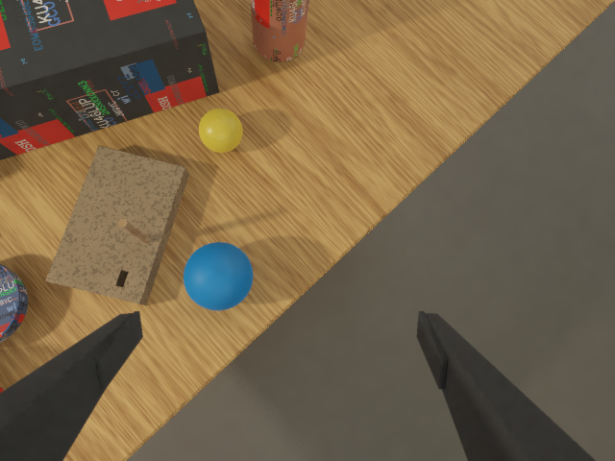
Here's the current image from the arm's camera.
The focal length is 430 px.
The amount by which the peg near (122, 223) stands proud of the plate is 5.9 cm.
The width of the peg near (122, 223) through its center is 0.6 cm.
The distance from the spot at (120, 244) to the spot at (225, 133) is 13.1 cm.
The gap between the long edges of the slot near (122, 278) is 0.6 cm.
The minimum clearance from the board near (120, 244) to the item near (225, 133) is 2.7 cm.
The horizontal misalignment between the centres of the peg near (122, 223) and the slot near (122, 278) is 3.7 cm.
